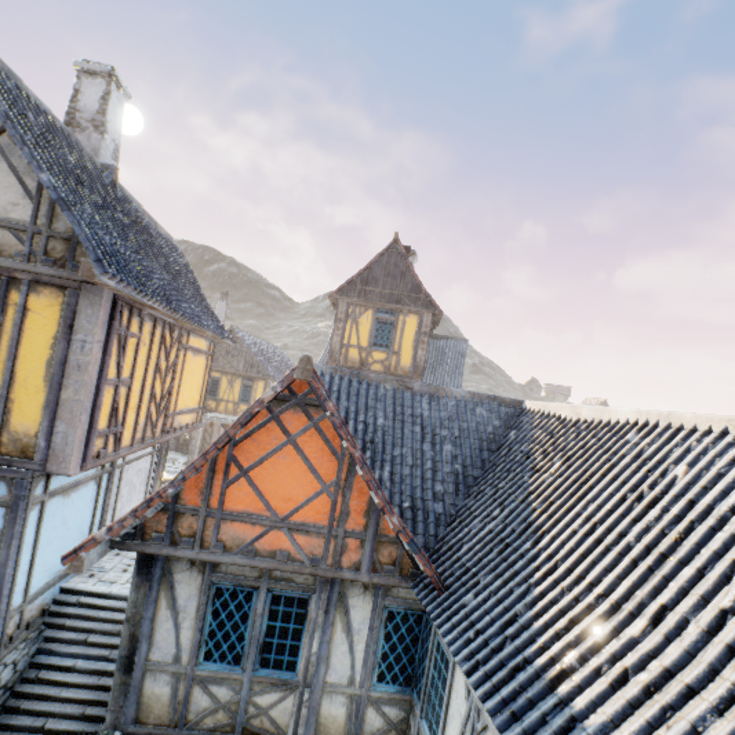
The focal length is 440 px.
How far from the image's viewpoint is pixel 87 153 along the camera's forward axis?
914 cm

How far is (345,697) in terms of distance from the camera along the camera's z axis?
6.77 m

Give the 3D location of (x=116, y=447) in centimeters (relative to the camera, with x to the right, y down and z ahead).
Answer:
(-473, 151, 811)

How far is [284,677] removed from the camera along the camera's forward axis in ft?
22.0

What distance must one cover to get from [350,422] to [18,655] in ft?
21.5

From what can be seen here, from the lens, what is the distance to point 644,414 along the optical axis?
19.7 feet

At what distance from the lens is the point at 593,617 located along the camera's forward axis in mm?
3964

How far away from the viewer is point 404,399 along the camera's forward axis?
8.97 meters

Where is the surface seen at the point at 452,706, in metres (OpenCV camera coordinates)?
(1.06, 4.25, 5.44)

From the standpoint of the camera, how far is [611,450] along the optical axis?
588cm

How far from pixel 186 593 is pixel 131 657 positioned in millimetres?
1221

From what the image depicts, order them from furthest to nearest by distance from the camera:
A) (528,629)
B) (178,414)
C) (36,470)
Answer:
1. (178,414)
2. (36,470)
3. (528,629)

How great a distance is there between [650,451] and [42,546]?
367 inches

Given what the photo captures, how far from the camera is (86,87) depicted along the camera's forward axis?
32.8ft

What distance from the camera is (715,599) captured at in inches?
135

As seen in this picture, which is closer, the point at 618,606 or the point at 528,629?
the point at 618,606

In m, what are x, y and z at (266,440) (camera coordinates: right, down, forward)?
(-1.46, 1.07, 6.31)

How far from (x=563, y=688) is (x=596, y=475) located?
2850 millimetres

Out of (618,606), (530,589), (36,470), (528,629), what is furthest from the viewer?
(36,470)

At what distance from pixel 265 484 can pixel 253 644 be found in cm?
262

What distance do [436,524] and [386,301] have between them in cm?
1332

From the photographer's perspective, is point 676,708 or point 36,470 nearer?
point 676,708

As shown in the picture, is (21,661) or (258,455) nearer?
(258,455)
